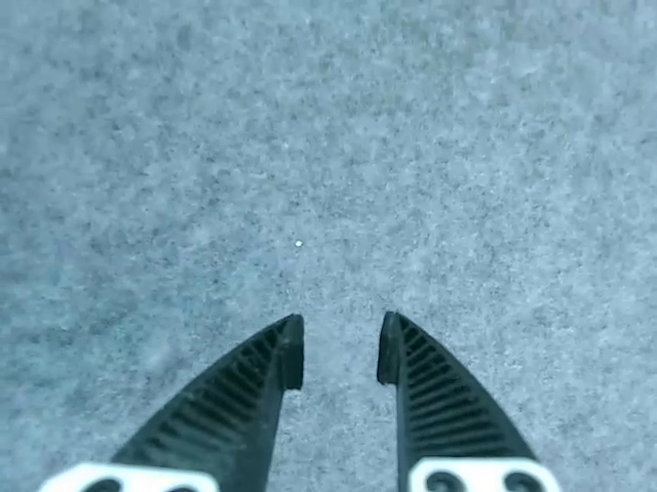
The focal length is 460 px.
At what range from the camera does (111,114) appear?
15.1 cm

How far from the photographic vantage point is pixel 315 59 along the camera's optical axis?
161 mm

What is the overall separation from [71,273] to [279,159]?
0.078 metres

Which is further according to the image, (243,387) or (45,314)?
(45,314)

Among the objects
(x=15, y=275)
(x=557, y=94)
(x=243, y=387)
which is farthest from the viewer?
(x=557, y=94)

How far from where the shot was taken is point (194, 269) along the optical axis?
6.27 inches

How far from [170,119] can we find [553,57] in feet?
0.467

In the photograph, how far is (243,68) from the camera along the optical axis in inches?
6.19

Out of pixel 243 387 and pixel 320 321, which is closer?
pixel 243 387

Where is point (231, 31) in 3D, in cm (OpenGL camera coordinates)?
(-3.6, 7.2, -15.6)

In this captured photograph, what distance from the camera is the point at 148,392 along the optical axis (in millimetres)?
159

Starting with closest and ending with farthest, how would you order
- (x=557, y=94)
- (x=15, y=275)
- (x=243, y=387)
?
1. (x=243, y=387)
2. (x=15, y=275)
3. (x=557, y=94)

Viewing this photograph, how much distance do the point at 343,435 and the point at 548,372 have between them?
83mm

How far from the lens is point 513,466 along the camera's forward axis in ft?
0.248

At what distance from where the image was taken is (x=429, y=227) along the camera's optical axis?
17.2cm

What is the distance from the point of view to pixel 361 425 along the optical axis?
171 mm

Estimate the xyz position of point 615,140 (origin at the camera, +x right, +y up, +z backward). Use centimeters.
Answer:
(10.8, 4.2, -18.3)

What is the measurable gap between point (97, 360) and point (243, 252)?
6.0 centimetres

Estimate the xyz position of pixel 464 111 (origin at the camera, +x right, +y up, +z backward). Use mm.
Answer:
(46, 50, -172)

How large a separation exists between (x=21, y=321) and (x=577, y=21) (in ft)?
0.740

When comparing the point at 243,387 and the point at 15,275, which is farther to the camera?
the point at 15,275

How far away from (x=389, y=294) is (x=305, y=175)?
0.053 metres

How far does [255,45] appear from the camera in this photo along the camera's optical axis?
0.157 meters
